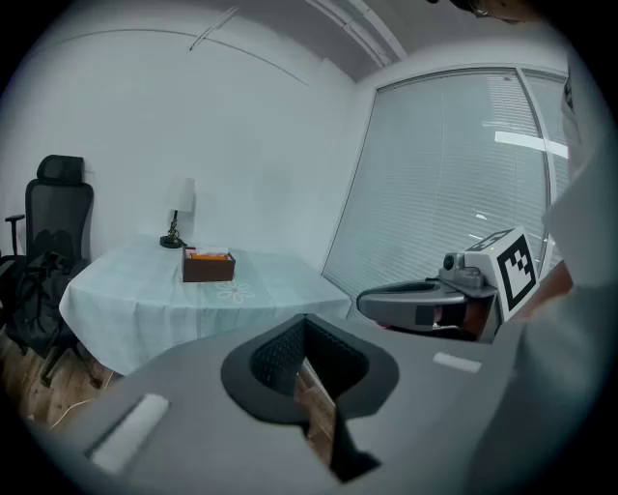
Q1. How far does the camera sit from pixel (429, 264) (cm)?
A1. Pixel (429, 264) sits about 55.2 cm away.

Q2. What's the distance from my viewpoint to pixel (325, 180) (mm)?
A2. 1153 mm from the camera.

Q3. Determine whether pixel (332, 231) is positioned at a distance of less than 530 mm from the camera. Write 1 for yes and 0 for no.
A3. 0

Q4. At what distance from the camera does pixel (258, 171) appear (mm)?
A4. It's 890 mm away.

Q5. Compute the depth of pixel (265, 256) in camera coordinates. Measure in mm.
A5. About 1013 mm from the camera.

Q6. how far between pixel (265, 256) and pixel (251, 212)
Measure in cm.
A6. It comes to 32.6 cm.

